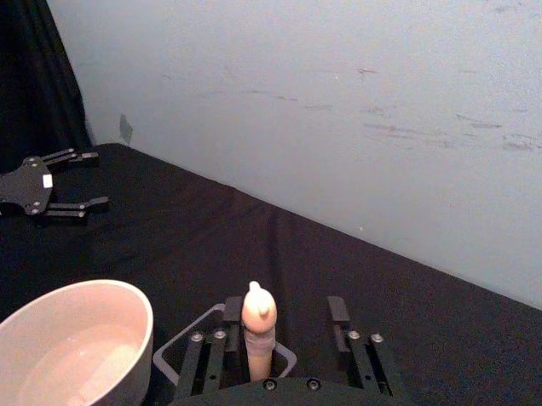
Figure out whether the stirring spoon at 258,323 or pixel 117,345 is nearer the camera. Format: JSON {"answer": "stirring spoon at 258,323"}
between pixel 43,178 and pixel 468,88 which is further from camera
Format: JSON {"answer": "pixel 43,178"}
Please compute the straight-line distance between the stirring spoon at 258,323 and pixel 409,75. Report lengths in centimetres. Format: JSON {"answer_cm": 29.9}
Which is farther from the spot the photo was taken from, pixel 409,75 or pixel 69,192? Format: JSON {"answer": "pixel 69,192"}
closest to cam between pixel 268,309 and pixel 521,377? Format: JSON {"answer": "pixel 268,309"}
